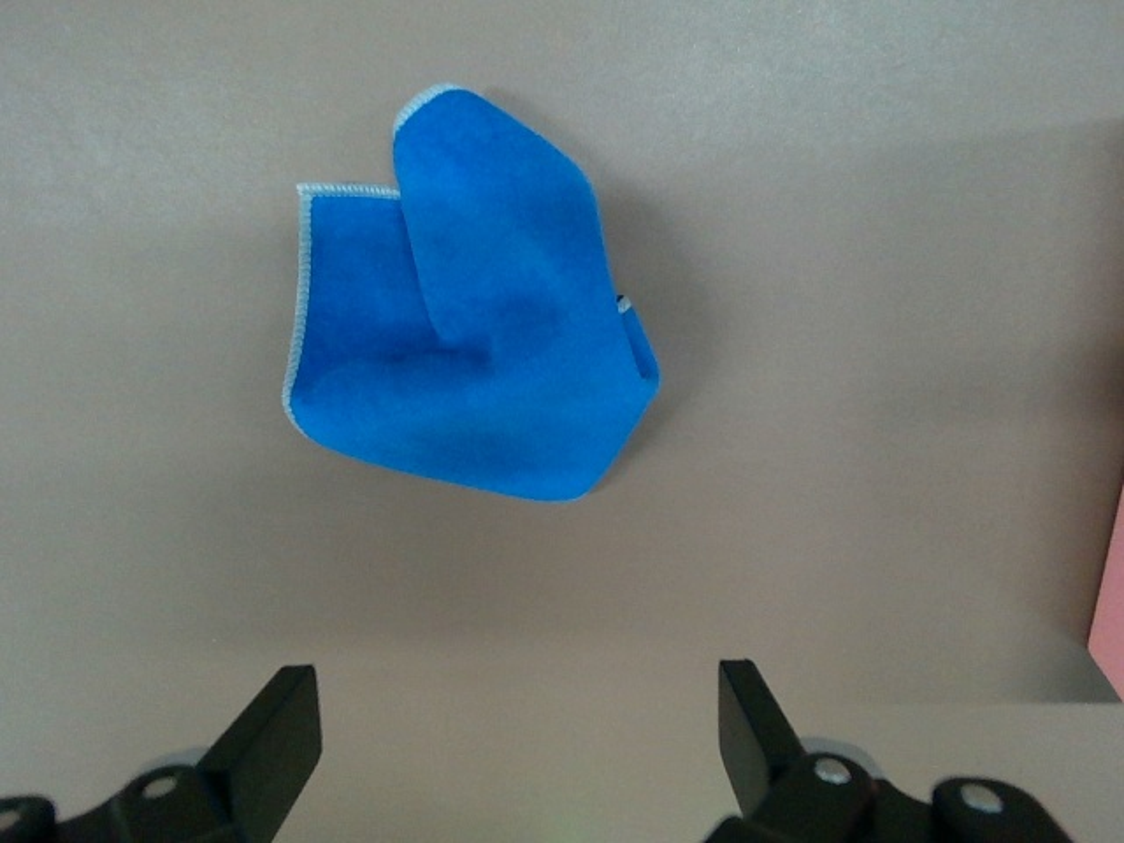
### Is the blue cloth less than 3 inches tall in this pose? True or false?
True

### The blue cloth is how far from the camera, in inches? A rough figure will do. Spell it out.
Thirteen inches

